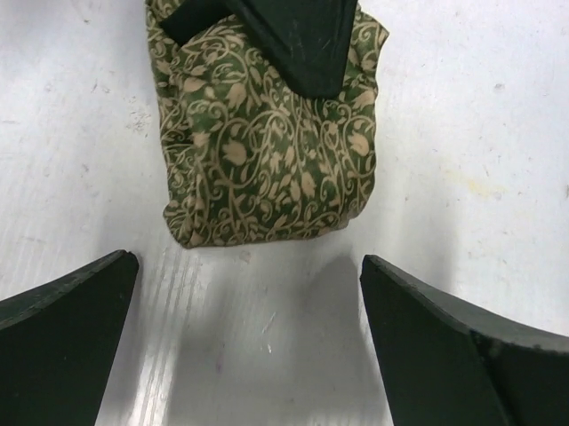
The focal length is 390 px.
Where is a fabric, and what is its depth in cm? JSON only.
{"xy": [270, 157], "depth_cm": 11.0}
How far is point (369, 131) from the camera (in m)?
0.119
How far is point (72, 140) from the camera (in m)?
0.164
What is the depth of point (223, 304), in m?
0.155
